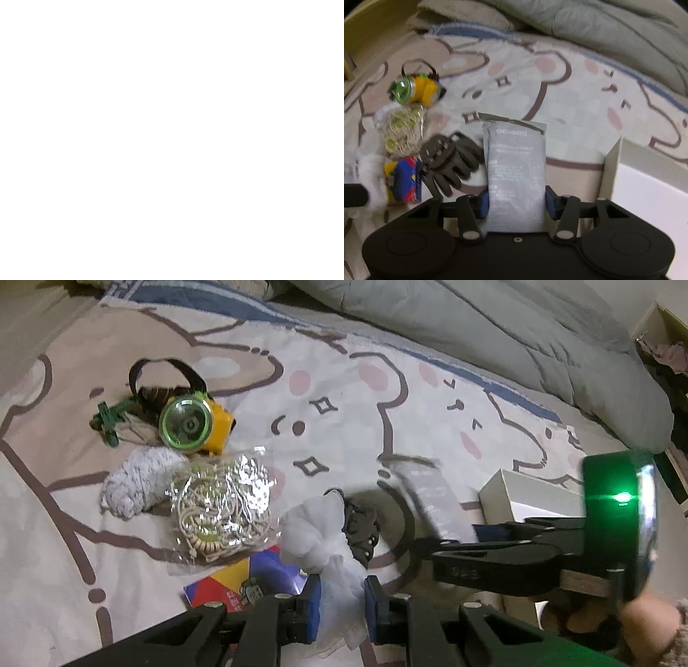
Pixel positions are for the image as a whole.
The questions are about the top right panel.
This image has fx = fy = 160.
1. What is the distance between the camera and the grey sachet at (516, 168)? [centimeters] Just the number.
13
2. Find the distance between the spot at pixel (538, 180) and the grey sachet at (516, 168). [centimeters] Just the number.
2
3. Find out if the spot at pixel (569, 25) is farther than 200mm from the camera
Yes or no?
Yes
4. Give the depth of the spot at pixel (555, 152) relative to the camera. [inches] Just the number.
8
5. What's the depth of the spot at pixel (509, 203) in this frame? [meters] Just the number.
0.11
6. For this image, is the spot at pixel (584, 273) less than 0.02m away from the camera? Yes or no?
No
